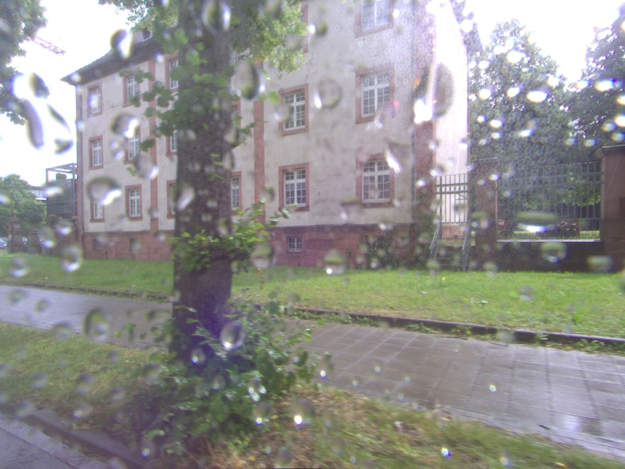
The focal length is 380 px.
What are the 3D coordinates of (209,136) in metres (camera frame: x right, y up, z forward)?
(-0.81, 0.74, 3.01)

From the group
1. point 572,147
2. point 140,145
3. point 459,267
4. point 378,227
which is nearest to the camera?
point 140,145

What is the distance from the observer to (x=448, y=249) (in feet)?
45.7

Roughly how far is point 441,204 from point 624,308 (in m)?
9.25

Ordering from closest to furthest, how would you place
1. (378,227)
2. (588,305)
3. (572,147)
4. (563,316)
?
(563,316), (588,305), (378,227), (572,147)

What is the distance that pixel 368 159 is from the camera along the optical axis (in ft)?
50.8

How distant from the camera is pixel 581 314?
5.54 meters

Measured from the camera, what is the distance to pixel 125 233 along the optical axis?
22887 millimetres

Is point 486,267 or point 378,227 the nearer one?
point 486,267

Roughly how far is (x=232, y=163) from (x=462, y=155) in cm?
1938

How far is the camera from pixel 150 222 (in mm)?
21901

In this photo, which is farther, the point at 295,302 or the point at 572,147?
the point at 572,147

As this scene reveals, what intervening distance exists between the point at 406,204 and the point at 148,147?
12.7 meters

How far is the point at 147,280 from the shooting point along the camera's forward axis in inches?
412

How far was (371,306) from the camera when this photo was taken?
655 cm

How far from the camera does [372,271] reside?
42.4ft

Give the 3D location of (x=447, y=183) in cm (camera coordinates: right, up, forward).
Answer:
(569, 210, 1660)

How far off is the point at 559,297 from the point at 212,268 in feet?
21.7

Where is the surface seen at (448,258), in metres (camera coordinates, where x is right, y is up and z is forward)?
(4.73, -0.80, 13.63)

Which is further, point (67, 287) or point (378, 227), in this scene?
point (378, 227)

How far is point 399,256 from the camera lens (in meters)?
14.8

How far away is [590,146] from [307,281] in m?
24.6

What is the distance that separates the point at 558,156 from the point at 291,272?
76.3 feet
